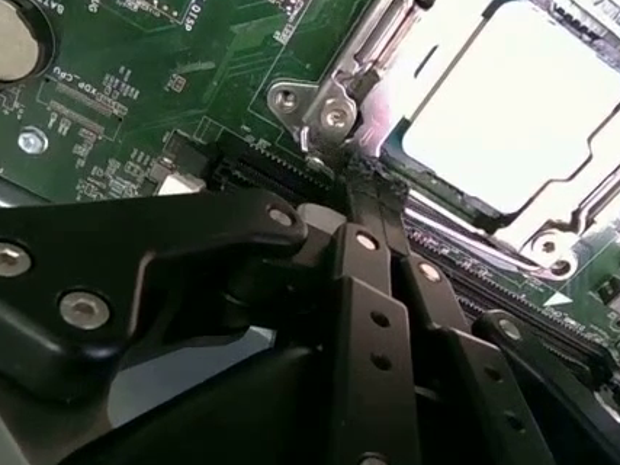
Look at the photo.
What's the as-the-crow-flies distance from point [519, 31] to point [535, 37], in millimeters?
That's roughly 4 millimeters.

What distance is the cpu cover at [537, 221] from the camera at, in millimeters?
154 millimeters from the camera.

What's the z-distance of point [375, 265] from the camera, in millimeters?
Approximately 110 millimeters.

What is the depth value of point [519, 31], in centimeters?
I'd say 12.7 centimeters.

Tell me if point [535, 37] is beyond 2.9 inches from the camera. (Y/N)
Y

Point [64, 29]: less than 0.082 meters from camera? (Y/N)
N

